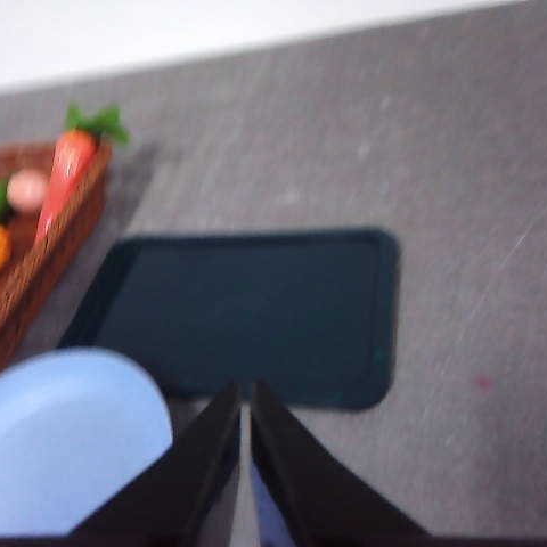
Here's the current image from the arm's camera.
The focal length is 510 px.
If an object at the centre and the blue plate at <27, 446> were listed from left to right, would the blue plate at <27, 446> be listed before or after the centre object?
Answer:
before
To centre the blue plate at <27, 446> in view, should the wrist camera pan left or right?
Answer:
left
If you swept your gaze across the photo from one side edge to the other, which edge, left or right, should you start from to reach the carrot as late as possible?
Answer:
right
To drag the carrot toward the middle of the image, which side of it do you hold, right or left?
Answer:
right
